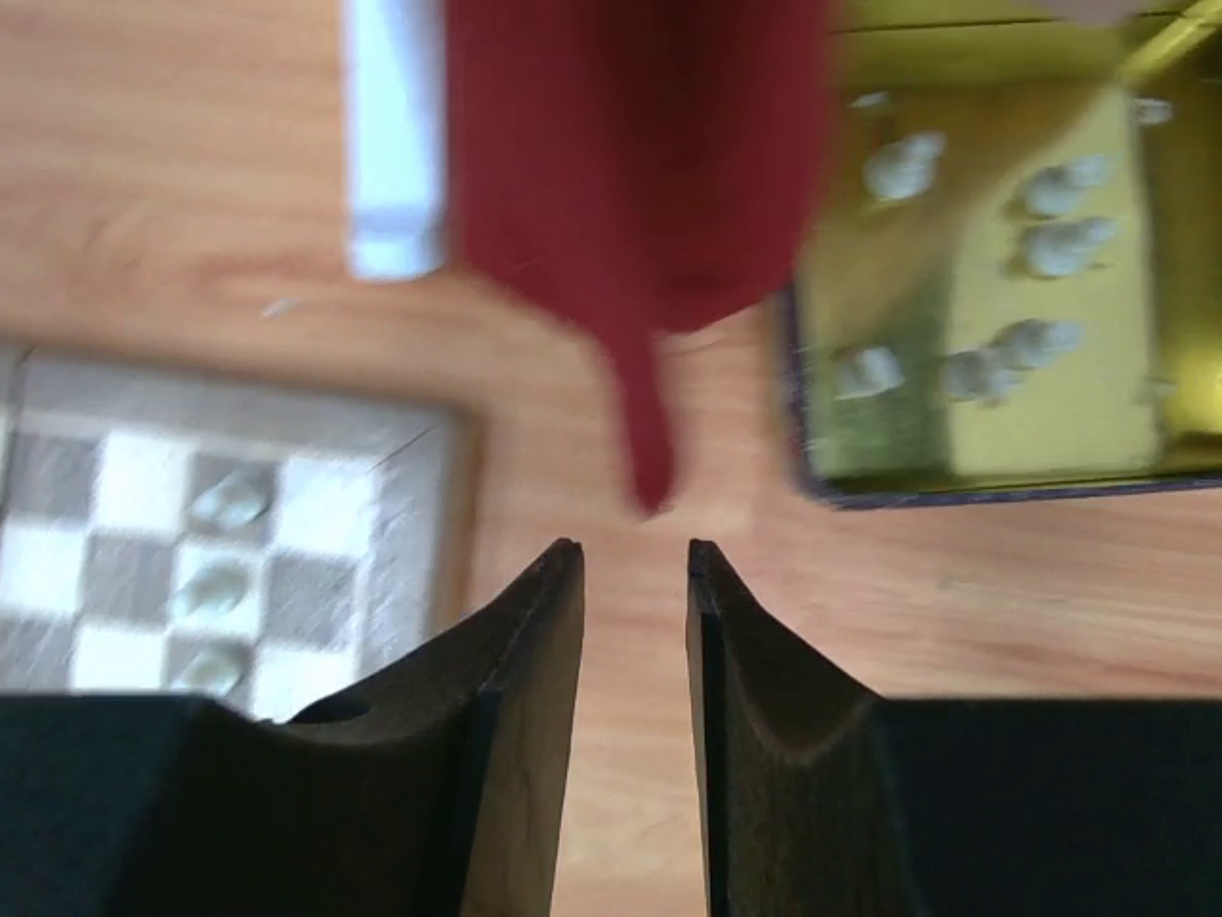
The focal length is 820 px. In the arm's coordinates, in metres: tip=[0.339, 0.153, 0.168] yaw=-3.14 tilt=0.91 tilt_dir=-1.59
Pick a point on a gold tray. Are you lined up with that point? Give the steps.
Gold tray: at (1200, 396)
Spot straight below the gripper: (641, 527)
Gap right in the image ≈ 0.205 m
Gap up in the image ≈ 0.048 m
Image right, in the arm's axes = (cos(yaw), sin(yaw)) = (cos(-3.14), sin(-3.14)) = (-1.000, -0.002)
Image up, in the arm's axes = (-sin(yaw), cos(yaw)) = (0.002, -1.000)
Move = gap right · image right + gap up · image up = 0.205 · (-1.000, -0.002) + 0.048 · (0.002, -1.000) = (-0.205, -0.048) m
Goal = tip + move = (0.339, 0.153) + (-0.205, -0.048) = (0.134, 0.105) m
Length of the move = √((-0.205)² + (-0.048)²) = 0.211 m
Lined up (within 0.02 m)? 0.211 ≥ 0.02, so no
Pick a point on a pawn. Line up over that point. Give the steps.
Pawn: at (1064, 243)
Spot straight below the gripper: (641, 527)
Gap right in the image ≈ 0.147 m
Gap up in the image ≈ 0.099 m
Image right, in the arm's axes = (cos(yaw), sin(yaw)) = (cos(-3.14), sin(-3.14)) = (-1.000, -0.002)
Image up, in the arm's axes = (-sin(yaw), cos(yaw)) = (0.002, -1.000)
Move = gap right · image right + gap up · image up = 0.147 · (-1.000, -0.002) + 0.099 · (0.002, -1.000) = (-0.147, -0.099) m
Goal = tip + move = (0.339, 0.153) + (-0.147, -0.099) = (0.192, 0.054) m
Length of the move = √((-0.147)² + (-0.099)²) = 0.177 m
Lined up before the move (within 0.02 m)? 0.177 ≥ 0.02, so no
